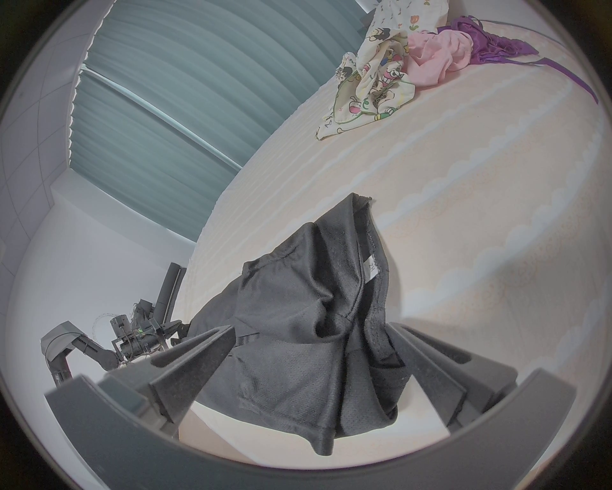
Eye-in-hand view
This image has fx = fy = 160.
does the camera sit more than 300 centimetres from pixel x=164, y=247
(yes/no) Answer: no
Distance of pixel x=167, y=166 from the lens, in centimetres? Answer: about 135.3 centimetres
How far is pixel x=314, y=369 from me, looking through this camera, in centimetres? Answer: about 10.5 centimetres
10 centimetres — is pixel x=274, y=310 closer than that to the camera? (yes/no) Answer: no
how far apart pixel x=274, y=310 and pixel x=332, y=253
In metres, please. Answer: about 0.088 metres
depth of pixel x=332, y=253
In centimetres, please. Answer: about 15.0 centimetres
